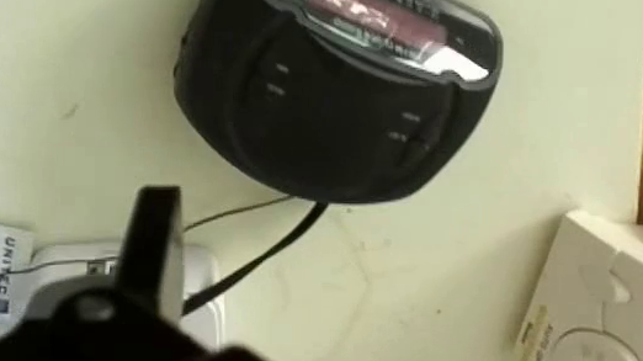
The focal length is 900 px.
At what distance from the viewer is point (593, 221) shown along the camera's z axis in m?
0.492

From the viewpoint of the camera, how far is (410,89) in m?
0.383

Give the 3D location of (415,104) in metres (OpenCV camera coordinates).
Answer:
(0.040, -0.033, 0.389)

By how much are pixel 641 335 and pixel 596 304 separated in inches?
1.00

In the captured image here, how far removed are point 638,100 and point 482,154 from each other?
0.082 m

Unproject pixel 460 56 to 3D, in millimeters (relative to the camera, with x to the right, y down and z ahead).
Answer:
(60, -55, 396)

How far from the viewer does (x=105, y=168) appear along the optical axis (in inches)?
17.25

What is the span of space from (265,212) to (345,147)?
0.086 meters

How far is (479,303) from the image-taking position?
20.62 inches

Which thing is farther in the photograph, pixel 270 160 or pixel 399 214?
pixel 399 214

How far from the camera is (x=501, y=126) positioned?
0.461 metres

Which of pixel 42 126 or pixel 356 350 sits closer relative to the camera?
pixel 42 126

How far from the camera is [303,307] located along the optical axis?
50.5 cm

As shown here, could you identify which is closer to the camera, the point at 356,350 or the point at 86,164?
the point at 86,164

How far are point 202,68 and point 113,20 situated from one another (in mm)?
56

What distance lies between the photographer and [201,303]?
1.436 ft

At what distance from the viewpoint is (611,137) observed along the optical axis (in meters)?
0.474
